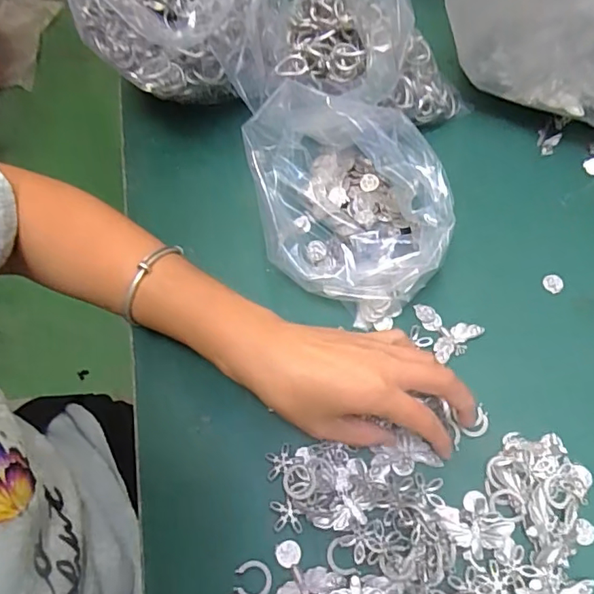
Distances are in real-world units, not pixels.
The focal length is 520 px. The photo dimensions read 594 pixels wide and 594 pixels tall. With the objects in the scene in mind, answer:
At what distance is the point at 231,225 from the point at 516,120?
0.280m

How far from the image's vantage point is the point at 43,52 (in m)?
1.416

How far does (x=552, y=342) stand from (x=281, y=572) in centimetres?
25.2

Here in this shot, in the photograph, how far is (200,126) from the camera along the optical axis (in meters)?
0.470

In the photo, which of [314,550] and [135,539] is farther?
[135,539]

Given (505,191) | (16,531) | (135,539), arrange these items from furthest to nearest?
(505,191) → (135,539) → (16,531)

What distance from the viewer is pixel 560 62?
1.430 feet

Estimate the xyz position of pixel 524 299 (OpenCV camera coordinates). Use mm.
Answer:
(176, 2, 407)

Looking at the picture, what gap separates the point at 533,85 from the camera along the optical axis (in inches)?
17.47

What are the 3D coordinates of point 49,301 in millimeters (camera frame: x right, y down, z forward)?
(-514, 9, 1087)

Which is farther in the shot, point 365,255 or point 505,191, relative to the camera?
point 505,191

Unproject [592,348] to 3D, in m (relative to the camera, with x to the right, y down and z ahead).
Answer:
(0.220, 0.038, 0.390)

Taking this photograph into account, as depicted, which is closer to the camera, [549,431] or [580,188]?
[549,431]

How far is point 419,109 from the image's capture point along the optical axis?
0.453 meters

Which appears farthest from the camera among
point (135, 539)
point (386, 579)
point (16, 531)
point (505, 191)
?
point (505, 191)

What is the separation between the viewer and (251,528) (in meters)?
0.330

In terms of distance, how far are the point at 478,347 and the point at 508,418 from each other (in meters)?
0.054

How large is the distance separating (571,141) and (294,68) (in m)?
0.256

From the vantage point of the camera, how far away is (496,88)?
45.3 centimetres

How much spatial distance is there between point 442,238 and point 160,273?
0.615ft

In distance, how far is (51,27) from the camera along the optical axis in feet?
4.646

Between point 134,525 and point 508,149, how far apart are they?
1.480 ft

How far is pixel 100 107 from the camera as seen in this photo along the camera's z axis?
4.717ft
